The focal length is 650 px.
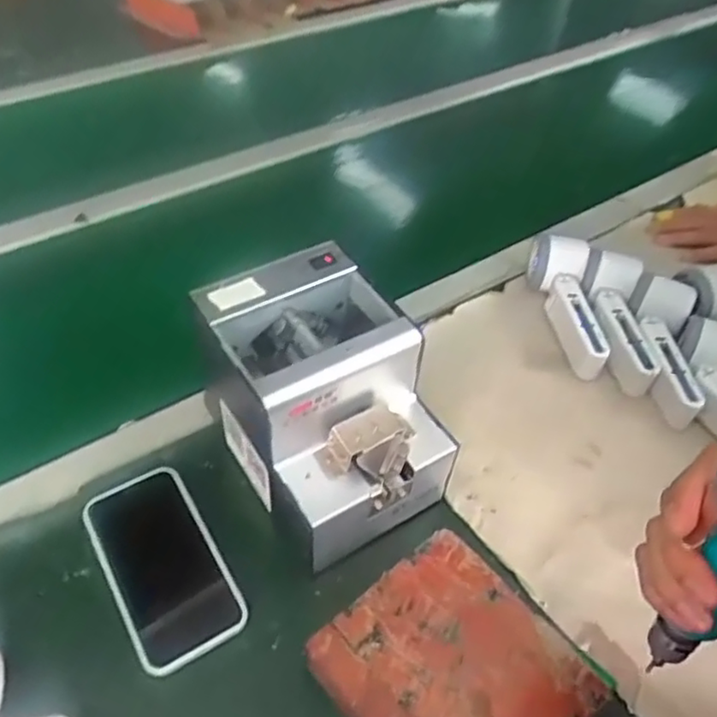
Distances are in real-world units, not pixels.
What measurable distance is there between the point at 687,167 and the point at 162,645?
2.658 ft

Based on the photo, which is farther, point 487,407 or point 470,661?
point 487,407

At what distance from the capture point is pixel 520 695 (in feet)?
1.30

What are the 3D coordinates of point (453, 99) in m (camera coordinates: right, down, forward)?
(0.147, -0.402, 1.013)

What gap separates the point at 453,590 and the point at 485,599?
2.2 centimetres

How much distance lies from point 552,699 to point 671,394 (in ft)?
0.97

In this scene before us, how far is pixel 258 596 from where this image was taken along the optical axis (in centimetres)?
45.9

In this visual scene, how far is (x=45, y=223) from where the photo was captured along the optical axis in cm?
74.2

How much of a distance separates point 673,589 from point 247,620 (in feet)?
0.89

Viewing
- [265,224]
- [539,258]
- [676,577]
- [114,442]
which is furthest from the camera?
[265,224]

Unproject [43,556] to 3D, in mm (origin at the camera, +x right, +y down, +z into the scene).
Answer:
(-225, 141, 466)

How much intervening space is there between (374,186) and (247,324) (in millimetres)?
936

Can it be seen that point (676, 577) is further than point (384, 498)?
No

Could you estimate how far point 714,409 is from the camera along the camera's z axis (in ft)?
1.86

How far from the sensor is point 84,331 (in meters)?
0.83

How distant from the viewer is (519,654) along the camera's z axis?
0.41 m

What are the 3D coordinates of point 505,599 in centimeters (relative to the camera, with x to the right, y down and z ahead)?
(9.7, 16.0, 43.4)

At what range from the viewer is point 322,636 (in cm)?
41.1

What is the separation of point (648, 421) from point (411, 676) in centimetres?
32.1

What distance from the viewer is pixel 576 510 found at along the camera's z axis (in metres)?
0.52

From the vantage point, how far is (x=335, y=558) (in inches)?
18.59

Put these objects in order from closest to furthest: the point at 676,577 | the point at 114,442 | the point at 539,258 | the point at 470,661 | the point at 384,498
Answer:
the point at 676,577, the point at 470,661, the point at 384,498, the point at 114,442, the point at 539,258

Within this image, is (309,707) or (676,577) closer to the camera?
(676,577)
